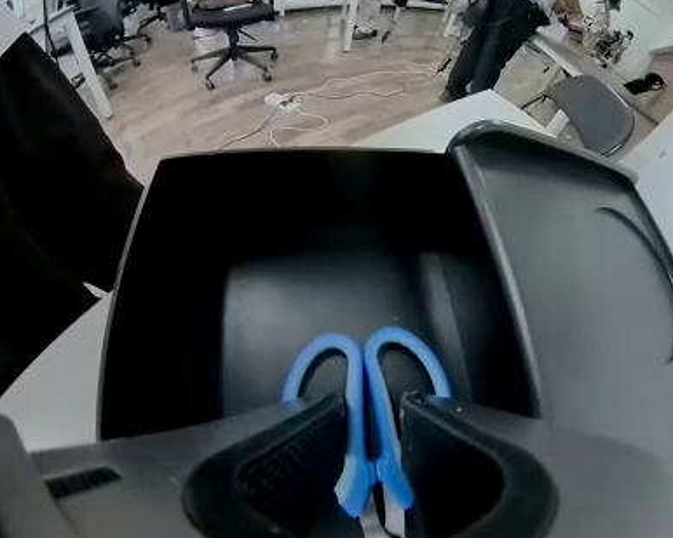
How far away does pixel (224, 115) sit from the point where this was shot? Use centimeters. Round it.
It's about 141 cm away.
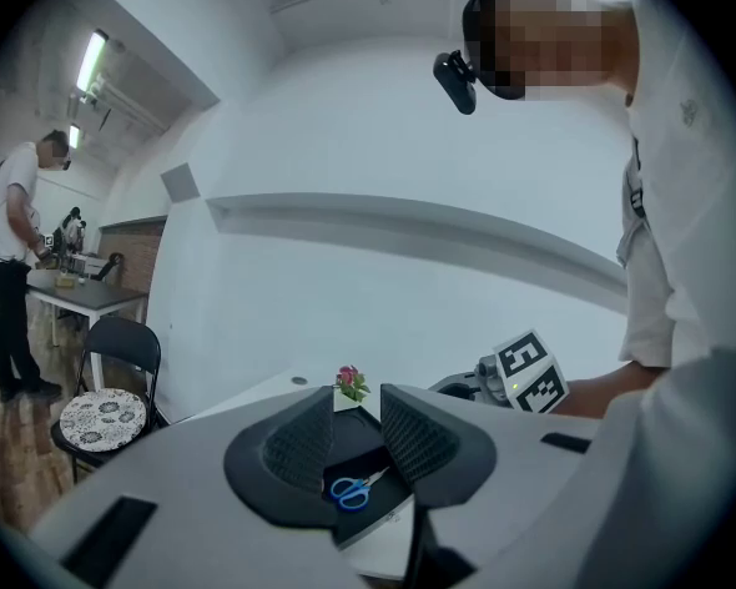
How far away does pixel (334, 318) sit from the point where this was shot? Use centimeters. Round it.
It's about 76 cm away.
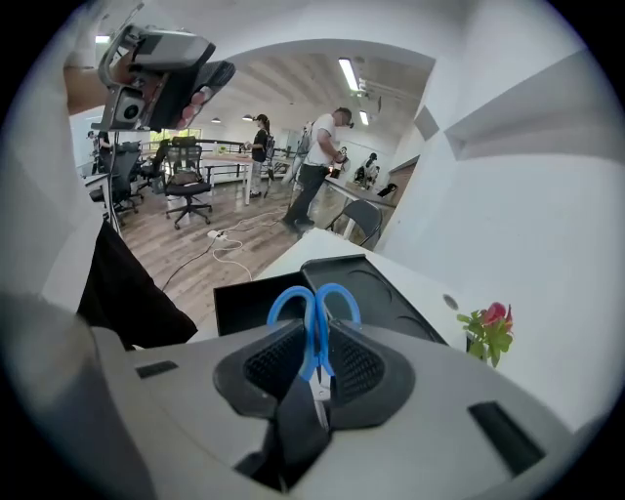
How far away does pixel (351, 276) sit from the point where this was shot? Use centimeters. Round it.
It's about 24 cm away.
